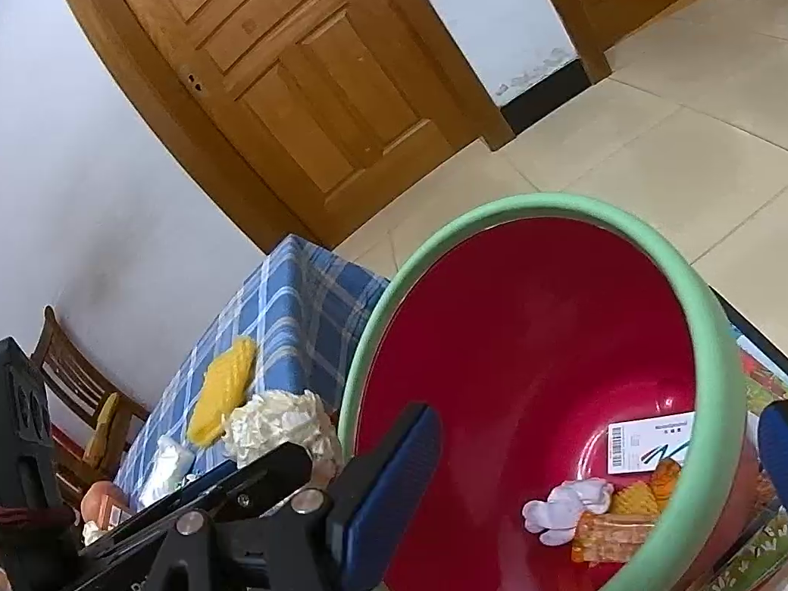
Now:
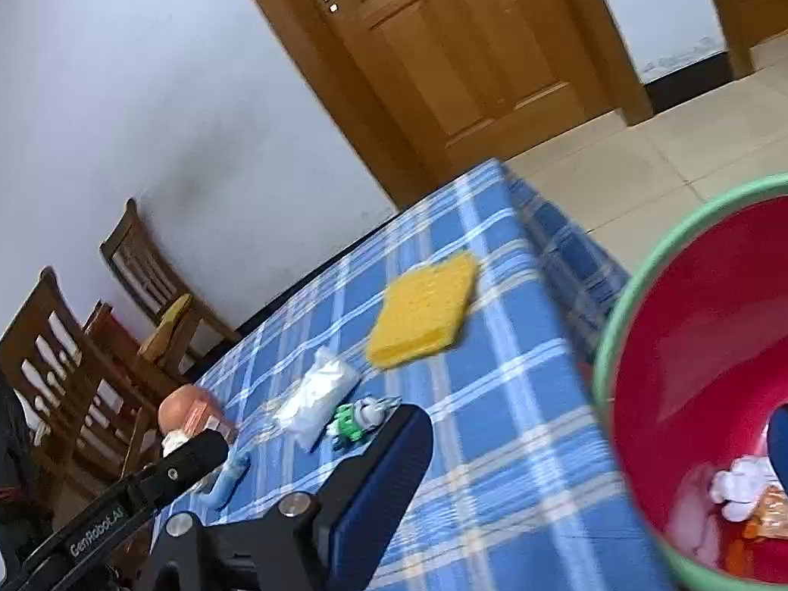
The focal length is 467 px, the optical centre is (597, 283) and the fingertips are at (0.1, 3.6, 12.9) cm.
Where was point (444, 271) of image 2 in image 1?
[229, 356]
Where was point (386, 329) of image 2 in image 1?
[200, 413]
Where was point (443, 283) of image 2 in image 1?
[226, 368]
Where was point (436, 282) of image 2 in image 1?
[223, 367]
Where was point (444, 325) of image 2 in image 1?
[222, 407]
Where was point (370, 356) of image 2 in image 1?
[192, 438]
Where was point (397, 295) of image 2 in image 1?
[208, 380]
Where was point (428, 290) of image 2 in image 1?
[218, 375]
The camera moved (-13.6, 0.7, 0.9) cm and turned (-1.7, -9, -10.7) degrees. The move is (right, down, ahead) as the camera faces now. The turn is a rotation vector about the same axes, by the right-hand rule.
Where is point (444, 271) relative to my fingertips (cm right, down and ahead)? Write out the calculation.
In image 1: (229, 356)
Lens distortion: too large to triangulate
Estimated depth ≈ 31.1 cm
Right of the camera ≈ -10.6 cm
Down from the camera ≈ -0.8 cm
From the fingertips = (right, down, depth) - fingertips = (-10.6, -0.8, 31.1) - (0.1, 3.6, 12.9) = (-10.7, -4.4, 18.2) cm
Between the fingers? no
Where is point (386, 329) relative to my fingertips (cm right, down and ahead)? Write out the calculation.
In image 1: (200, 413)
Lens distortion: too large to triangulate
Estimated depth ≈ 29.2 cm
Right of the camera ≈ -14.3 cm
Down from the camera ≈ 3.1 cm
From the fingertips = (right, down, depth) - fingertips = (-14.3, 3.1, 29.2) - (0.1, 3.6, 12.9) = (-14.4, -0.5, 16.3) cm
Between the fingers? no
